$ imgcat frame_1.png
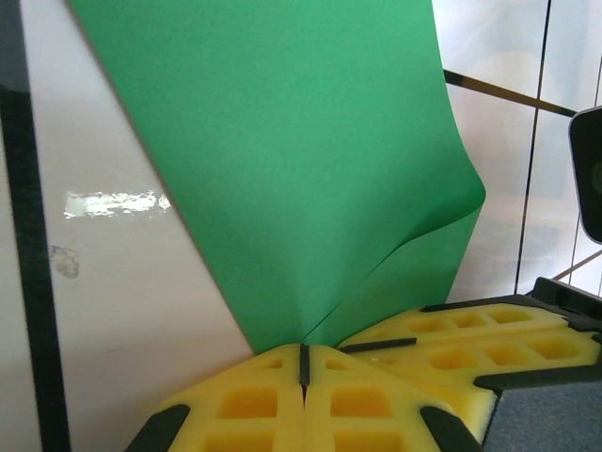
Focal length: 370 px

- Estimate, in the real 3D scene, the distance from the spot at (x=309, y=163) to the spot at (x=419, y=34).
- 5.6 cm.
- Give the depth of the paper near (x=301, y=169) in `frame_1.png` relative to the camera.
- 8.7 cm.
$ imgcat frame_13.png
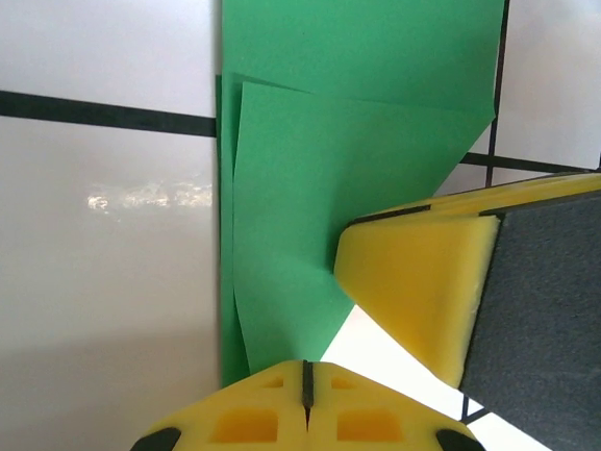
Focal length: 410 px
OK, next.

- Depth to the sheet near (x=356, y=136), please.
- 10.8 cm.
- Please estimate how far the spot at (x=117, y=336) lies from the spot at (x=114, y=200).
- 2.7 cm.
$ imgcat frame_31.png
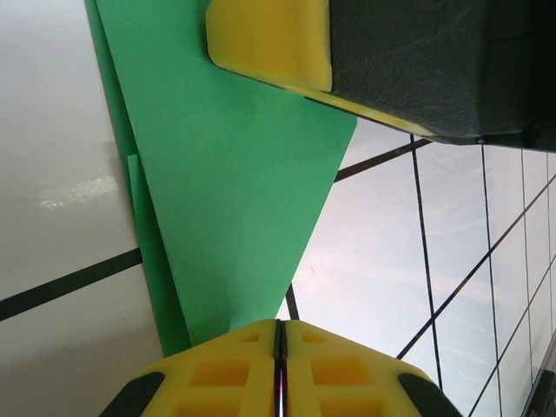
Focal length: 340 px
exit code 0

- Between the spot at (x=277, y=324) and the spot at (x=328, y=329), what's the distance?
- 5.6 cm.
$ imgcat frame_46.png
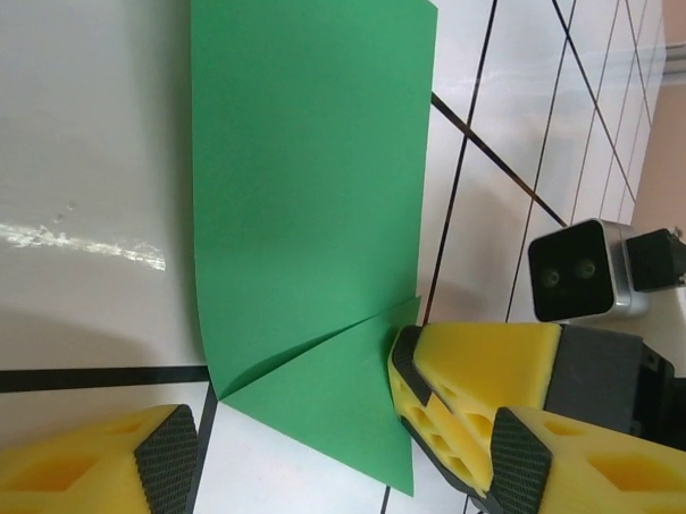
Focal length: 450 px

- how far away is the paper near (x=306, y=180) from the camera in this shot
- 12.0 cm.
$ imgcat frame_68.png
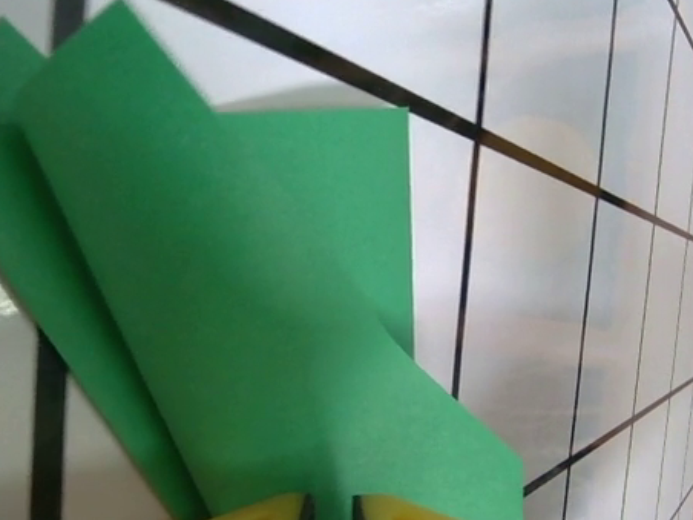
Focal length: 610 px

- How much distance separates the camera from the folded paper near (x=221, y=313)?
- 7.3 cm.
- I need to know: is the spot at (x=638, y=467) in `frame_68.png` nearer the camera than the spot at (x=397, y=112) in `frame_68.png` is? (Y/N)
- N.
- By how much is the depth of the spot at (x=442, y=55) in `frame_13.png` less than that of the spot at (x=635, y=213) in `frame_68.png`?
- 14.9 cm.
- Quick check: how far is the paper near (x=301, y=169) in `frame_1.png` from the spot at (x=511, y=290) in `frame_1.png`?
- 15.3 cm.
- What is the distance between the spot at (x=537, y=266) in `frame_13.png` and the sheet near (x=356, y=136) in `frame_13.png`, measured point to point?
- 5.4 cm.
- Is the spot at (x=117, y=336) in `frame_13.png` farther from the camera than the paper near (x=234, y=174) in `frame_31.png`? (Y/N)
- N.
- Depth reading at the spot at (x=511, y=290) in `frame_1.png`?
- 18.7 cm.
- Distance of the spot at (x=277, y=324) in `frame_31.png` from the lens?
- 8.6 cm.
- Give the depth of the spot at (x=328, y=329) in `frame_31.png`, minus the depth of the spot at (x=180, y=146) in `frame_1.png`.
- 6.7 cm.
